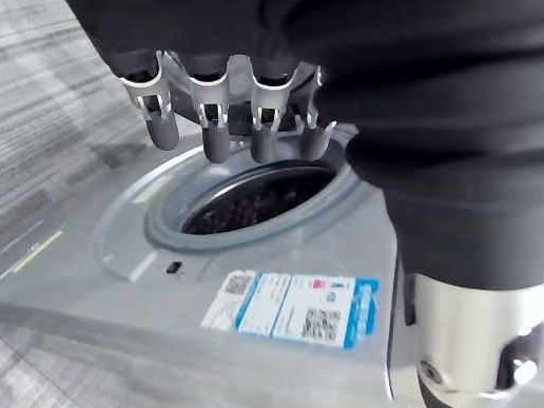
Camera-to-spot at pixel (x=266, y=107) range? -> Along the camera's viewing axis, the spot at pixel (x=266, y=107) is 16.6 cm out.
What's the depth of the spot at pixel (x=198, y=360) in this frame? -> In camera coordinates, the spot at pixel (x=198, y=360) has a depth of 25.7 cm.
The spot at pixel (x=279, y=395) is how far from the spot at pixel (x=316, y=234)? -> The 3D distance between the spot at pixel (x=316, y=234) and the spot at pixel (x=279, y=395) comes to 12.8 cm.
